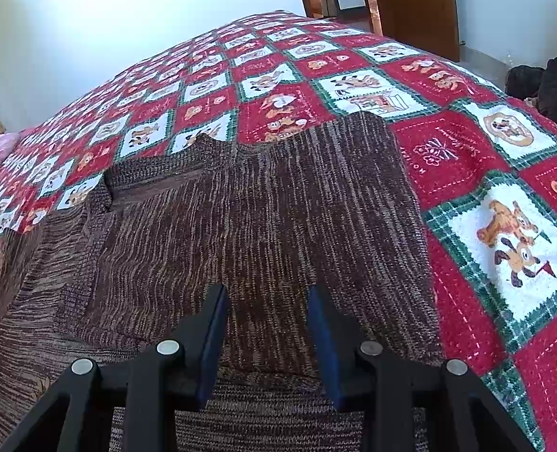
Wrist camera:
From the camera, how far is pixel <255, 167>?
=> 21.0 centimetres.
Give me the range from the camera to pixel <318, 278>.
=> 14.4 centimetres.
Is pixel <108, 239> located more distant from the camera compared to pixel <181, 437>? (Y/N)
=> Y.
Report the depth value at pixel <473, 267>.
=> 12.8 centimetres.
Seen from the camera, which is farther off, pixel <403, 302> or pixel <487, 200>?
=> Pixel <487, 200>.
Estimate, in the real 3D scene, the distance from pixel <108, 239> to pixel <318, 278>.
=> 18.6 centimetres.
